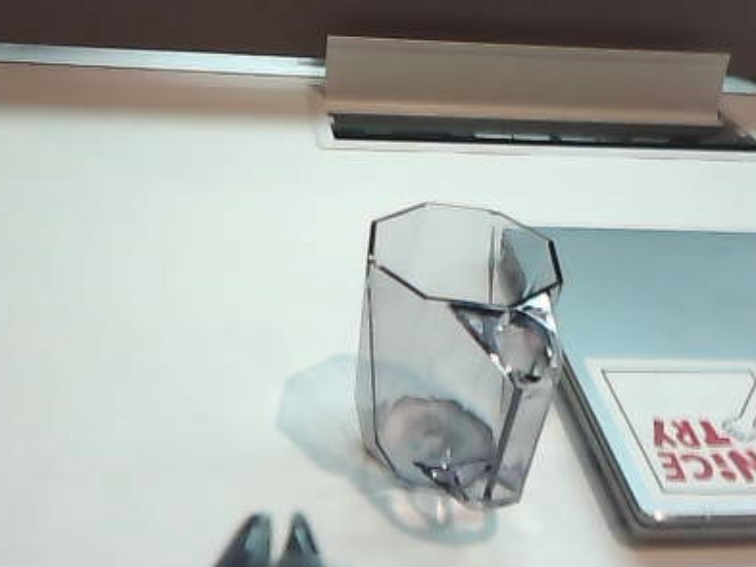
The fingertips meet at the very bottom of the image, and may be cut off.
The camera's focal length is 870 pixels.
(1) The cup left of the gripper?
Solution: no
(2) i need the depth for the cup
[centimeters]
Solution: 31.8 cm
